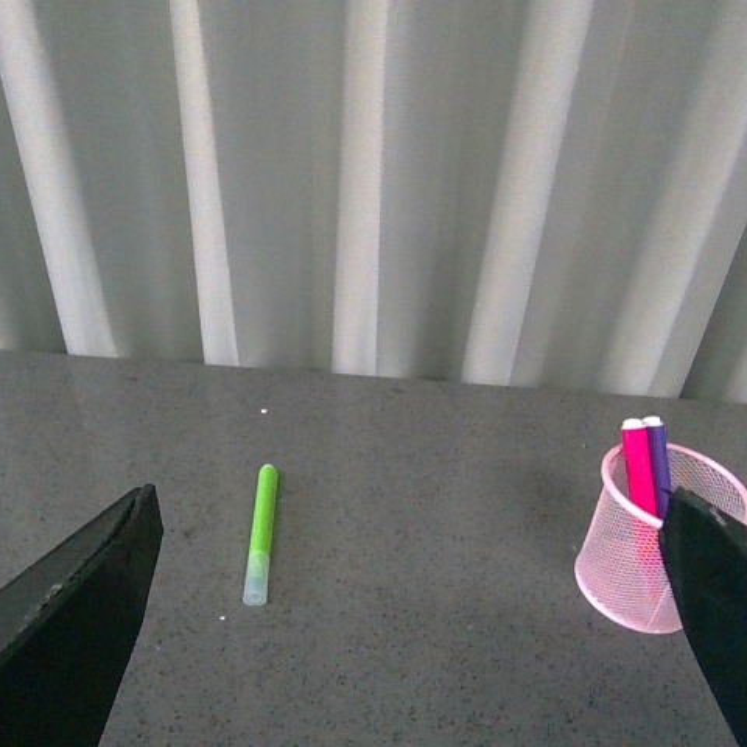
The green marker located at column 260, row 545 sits three hundred sixty-eight millimetres from the gripper's fingertips.
